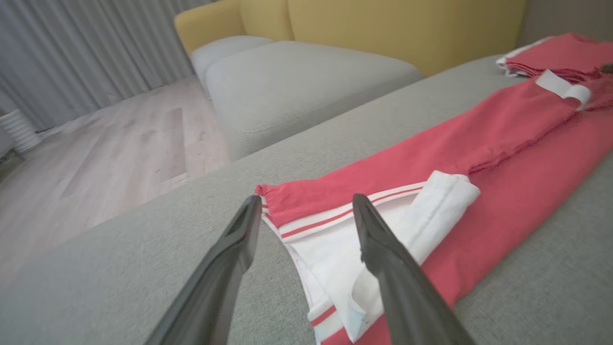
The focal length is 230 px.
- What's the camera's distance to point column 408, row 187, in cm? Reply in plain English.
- The range from the camera to point column 408, row 187 is 19.7 centimetres.
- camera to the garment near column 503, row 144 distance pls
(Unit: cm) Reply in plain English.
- The depth of the garment near column 503, row 144 is 21.9 centimetres.
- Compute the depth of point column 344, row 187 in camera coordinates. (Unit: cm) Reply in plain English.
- The camera sees point column 344, row 187 at a depth of 22.1 centimetres.
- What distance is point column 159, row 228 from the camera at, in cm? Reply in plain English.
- In camera coordinates, point column 159, row 228 has a depth of 27.6 centimetres.
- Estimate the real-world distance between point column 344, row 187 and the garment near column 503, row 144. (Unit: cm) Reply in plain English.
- The distance from point column 344, row 187 to the garment near column 503, row 144 is 16.0 centimetres.
